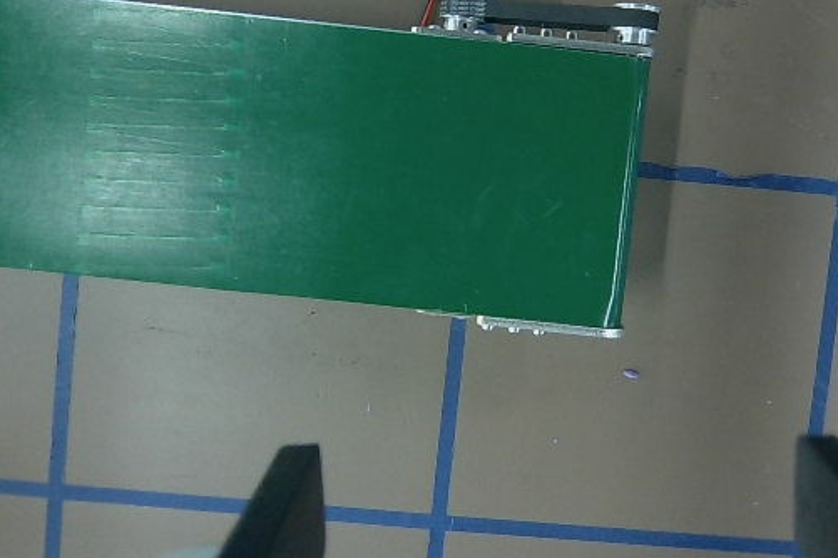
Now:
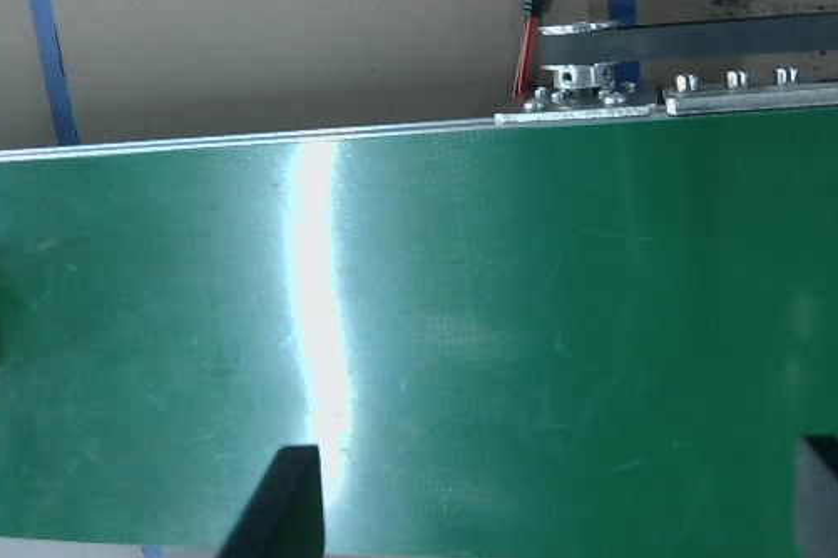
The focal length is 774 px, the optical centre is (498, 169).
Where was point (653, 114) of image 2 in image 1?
[499, 40]
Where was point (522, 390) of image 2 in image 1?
[397, 192]
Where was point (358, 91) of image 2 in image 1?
[314, 20]
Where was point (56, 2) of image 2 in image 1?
out of view
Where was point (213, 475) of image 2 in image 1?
[176, 231]
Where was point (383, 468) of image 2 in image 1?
[298, 236]
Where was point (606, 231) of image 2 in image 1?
[463, 102]
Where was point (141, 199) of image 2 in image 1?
[176, 39]
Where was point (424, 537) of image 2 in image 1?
[316, 284]
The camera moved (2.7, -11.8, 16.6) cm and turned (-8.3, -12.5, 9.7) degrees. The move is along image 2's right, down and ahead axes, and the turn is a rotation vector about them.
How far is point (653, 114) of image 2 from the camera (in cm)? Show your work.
Same point in image 1: (499, 40)
Lens distortion: small
Corrected for the turn = (499, 40) rotated by (8.3, 12.5, -9.7) degrees = (640, -96)
Shift in y = -96 − 114 = -210 px
Pixels from centre = -96 − 169 = -265 px
Depth = (focal length × move down − pixels from centre × move ahead) / shift = (774 × (-11.8) − (-265) × 16.6) / (-210) = (-9133.2 − (-4399)) / (-210) = -4734.2 / (-210) = 22.5 cm
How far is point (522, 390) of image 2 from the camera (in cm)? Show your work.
Same point in image 1: (397, 192)
Lens distortion: small
Corrected for the turn = (397, 192) rotated by (8.3, 12.5, -9.7) degrees = (562, 82)
Shift in y = 82 − 390 = -308 px
Pixels from centre = 82 − 169 = -87 px
Depth = (focal length × move down − pixels from centre × move ahead) / shift = (774 × (-11.8) − (-87) × 16.6) / (-308) = (-9133.2 − (-1444.2)) / (-308) = -7689 / (-308) = 25.0 cm
